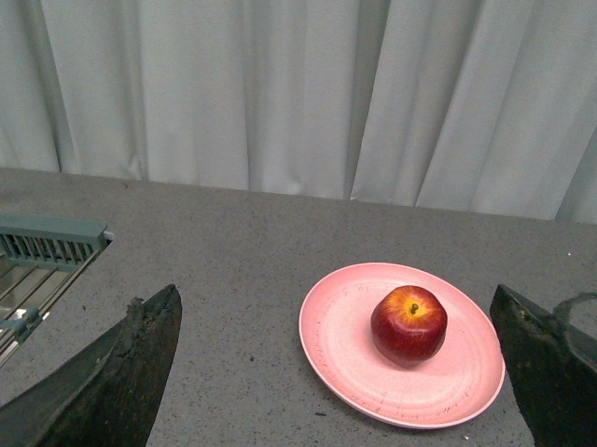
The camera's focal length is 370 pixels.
Work out how far pixel (42,181) is from the camera's viewpoint. [meters] 0.748 metres.
Tell me if pixel (276,209) is nearer to the camera than 0.4 metres. Yes or no? No.
If you measured straight from pixel (382,421) to pixel (352,331) with a ruler, what would you get (meters)? 0.108 metres.
Please report the distance between the lens and pixel (13,335). [meters] 0.459 metres.
Could you check which is nearer to the camera, pixel (198,266) or pixel (352,331)? Pixel (352,331).
what depth is pixel (322,294) at
[meters] 0.475 metres.
